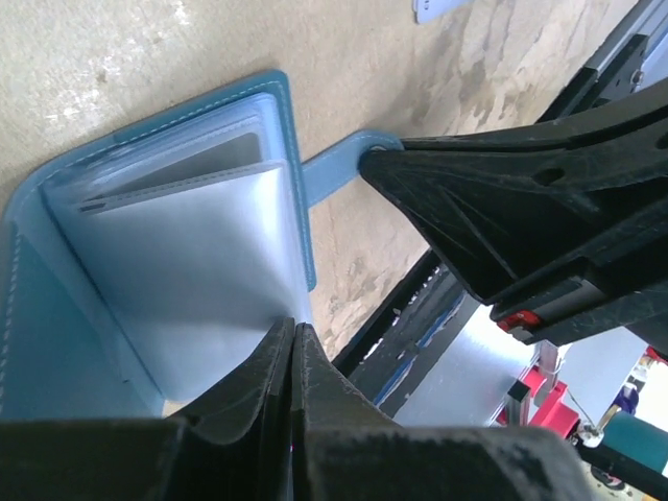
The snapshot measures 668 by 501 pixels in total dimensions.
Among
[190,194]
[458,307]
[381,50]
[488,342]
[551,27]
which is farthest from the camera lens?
[488,342]

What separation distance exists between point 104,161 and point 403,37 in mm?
131

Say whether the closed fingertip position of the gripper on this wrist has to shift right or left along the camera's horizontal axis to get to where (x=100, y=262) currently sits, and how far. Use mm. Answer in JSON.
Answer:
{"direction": "left", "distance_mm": 51}

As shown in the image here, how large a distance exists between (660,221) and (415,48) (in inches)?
4.69

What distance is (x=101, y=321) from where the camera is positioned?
131 millimetres

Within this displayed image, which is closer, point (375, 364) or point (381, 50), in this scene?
point (381, 50)

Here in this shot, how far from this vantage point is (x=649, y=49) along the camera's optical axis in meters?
0.422

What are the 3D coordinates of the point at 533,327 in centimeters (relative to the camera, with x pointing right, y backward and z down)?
(7.7, -17.5, 3.0)

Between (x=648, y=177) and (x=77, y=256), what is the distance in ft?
0.514

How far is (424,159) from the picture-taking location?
0.179 m

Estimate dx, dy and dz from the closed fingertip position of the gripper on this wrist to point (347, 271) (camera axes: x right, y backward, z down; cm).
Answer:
(2.0, -9.1, -1.4)

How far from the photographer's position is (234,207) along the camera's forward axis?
12.0 cm

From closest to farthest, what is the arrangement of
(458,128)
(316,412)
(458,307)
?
(316,412) → (458,128) → (458,307)

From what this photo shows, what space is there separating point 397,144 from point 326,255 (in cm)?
6.1

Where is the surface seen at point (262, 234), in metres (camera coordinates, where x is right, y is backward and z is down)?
(-0.021, -0.129, -0.005)

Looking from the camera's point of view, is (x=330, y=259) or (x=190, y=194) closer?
(x=190, y=194)

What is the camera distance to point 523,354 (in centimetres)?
69.6

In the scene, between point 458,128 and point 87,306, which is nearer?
point 87,306

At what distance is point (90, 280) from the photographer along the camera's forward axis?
0.417 feet

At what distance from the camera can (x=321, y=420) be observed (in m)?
0.071

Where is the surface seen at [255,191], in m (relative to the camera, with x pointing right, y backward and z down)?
(-0.021, -0.120, -0.016)

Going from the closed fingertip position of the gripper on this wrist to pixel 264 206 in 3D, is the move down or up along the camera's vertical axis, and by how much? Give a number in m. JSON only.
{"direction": "up", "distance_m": 0.038}

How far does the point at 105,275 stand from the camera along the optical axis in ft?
0.408

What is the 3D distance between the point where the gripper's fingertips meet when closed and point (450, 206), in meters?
0.082

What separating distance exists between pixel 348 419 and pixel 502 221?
123 millimetres

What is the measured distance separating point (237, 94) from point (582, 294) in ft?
0.427

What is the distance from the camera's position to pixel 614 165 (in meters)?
0.130
